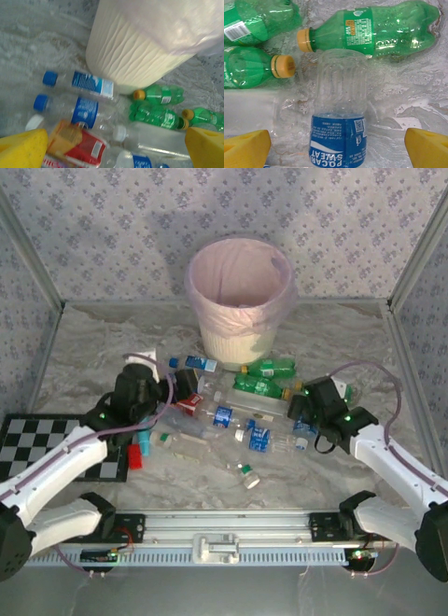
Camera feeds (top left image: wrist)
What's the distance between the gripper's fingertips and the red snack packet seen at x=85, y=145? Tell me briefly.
I estimate 14.6 centimeters.
